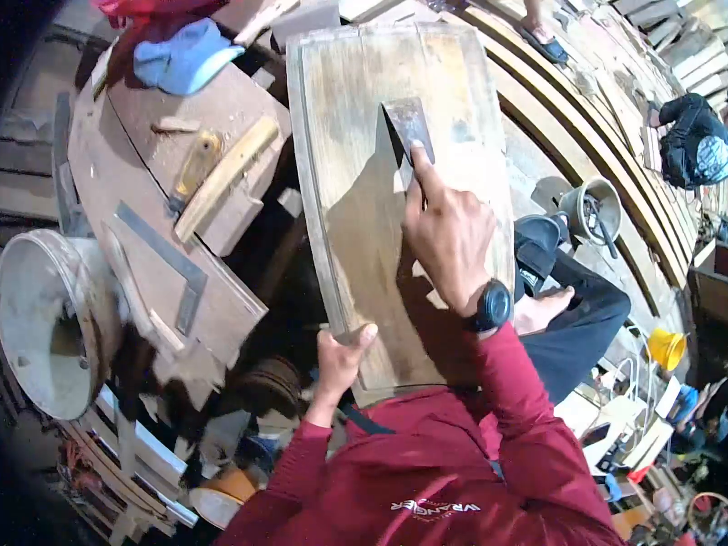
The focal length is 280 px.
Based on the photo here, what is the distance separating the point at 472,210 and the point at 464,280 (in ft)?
0.228

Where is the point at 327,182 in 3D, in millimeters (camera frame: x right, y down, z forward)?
(-45, -107, 317)

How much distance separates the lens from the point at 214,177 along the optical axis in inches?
12.12

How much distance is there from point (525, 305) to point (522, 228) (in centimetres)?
15.8

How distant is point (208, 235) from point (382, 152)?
0.843ft

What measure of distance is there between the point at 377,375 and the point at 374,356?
3.6 cm

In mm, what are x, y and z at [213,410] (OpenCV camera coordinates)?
(-505, 441, 731)

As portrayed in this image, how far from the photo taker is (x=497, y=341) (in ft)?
0.913

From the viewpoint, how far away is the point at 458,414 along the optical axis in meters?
0.385

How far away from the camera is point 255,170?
325 mm

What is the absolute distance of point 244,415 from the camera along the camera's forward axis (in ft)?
2.570

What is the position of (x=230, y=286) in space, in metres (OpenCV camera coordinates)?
(-0.186, 0.020, 0.355)

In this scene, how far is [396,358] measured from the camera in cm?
39.1

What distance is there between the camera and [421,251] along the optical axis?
10.39 inches

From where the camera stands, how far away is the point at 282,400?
0.886m

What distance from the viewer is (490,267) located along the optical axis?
14.15 inches

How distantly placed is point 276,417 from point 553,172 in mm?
1564
